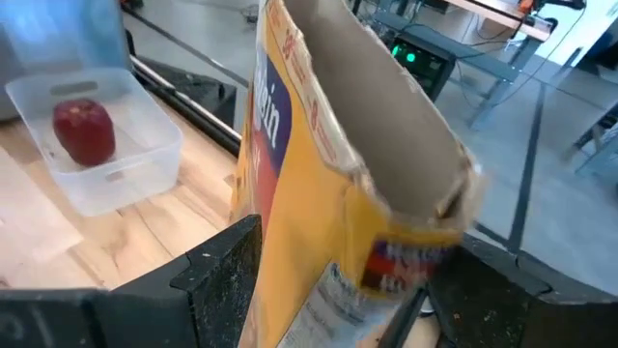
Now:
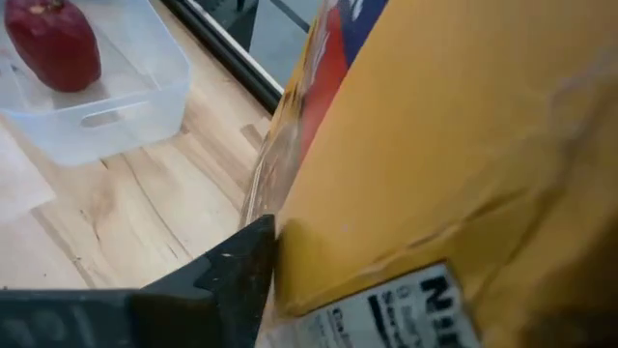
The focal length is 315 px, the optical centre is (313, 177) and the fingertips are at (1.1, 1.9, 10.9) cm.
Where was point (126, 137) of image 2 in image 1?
[136, 191]
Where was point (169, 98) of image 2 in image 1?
[166, 157]
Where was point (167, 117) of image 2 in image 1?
[165, 172]
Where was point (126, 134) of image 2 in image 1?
[136, 188]
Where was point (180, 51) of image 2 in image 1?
[172, 124]
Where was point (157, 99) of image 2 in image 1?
[158, 157]
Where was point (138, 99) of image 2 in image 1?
[145, 158]
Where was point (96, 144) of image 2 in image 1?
[112, 197]
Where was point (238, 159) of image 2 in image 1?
[223, 200]
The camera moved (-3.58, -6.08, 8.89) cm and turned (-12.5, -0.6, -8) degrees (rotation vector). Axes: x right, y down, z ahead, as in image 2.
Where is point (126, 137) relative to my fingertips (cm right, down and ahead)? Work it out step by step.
Same point in image 1: (136, 191)
Lens distortion: small
Corrected for the turn = (136, 191) rotated by (12.5, 0.6, 8) degrees = (141, 97)
Parallax in y = 97 - 137 = -40 px
Pixels from centre = 97 - 177 = -80 px
Depth = (focal length * move down - pixels from centre * move ahead) / parallax = (315 * (-6.08) - (-80) * 8.89) / (-40) = (-1915.2 - (-711.2)) / (-40) = -1204 / (-40) = 30.1 cm
Right of the camera ~ -18.0 cm
Down from the camera ~ -3.8 cm
From the fingertips = (right, down, depth) - fingertips = (-18.0, -3.8, 30.1) - (1.1, 1.9, 10.9) = (-19.1, -5.7, 19.2) cm
If I closed now, would that point be between the fingertips? no
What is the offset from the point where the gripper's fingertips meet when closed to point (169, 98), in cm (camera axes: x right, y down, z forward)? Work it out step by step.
Same point in image 1: (166, 157)
Lens distortion: small
Corrected for the turn = (166, 157) rotated by (12.5, 0.6, 8) degrees = (173, 65)
Parallax in y = 65 - 98 = -33 px
Pixels from centre = 65 - 177 = -112 px
Depth = (focal length * move down - pixels from centre * move ahead) / parallax = (315 * (-6.08) - (-112) * 8.89) / (-33) = (-1915.2 - (-995.68)) / (-33) = -919.52 / (-33) = 27.9 cm
Right of the camera ~ -13.0 cm
Down from the camera ~ -7.1 cm
From the fingertips = (right, down, depth) - fingertips = (-13.0, -7.1, 27.9) - (1.1, 1.9, 10.9) = (-14.1, -9.0, 17.0) cm
If I closed now, would that point be between the fingertips? no
